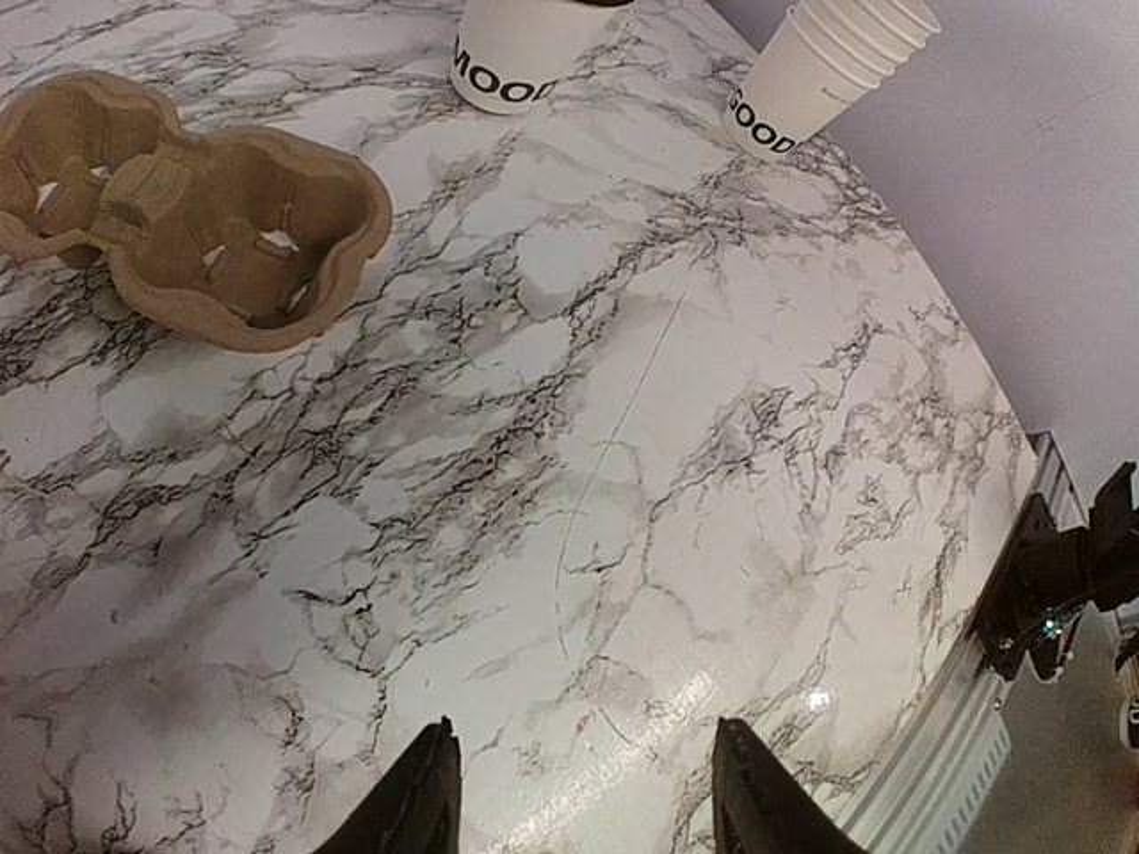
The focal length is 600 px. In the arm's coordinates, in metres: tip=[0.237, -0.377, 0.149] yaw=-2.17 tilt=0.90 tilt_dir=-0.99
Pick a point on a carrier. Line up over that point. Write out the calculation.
Carrier: pixel (196, 205)
Where the gripper would land: (433, 703)
Error right in the picture ≈ -0.127 m
Error up in the picture ≈ 0.184 m
Picture right, in the arm's axes = (cos(yaw), sin(yaw)) = (cos(-2.17), sin(-2.17)) = (-0.564, -0.826)
Picture up, in the arm's axes = (-sin(yaw), cos(yaw)) = (0.826, -0.564)
Move = error right × picture right + error up × picture up = -0.127 × (-0.564, -0.826) + 0.184 × (0.826, -0.564) = (0.224, 0.001) m
Goal = tip + move = (0.237, -0.377) + (0.224, 0.001) = (0.461, -0.376) m
Length of the move = √(0.224² + 0.001²) = 0.224 m
Already lined up (within 0.02 m)? 0.224 ≥ 0.02, so no
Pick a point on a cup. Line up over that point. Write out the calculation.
Cup: pixel (520, 50)
Where the gripper would land: (433, 703)
Error right in the picture ≈ 0.004 m
Error up in the picture ≈ 0.322 m
Picture right, in the arm's axes = (cos(yaw), sin(yaw)) = (cos(-2.17), sin(-2.17)) = (-0.564, -0.826)
Picture up, in the arm's axes = (-sin(yaw), cos(yaw)) = (0.826, -0.564)
Move = error right × picture right + error up × picture up = 0.004 × (-0.564, -0.826) + 0.322 × (0.826, -0.564) = (0.264, -0.185) m
Goal = tip + move = (0.237, -0.377) + (0.264, -0.185) = (0.501, -0.562) m
Length of the move = √(0.264² + (-0.185)²) = 0.322 m
Already lined up (within 0.02 m)? 0.322 ≥ 0.02, so no
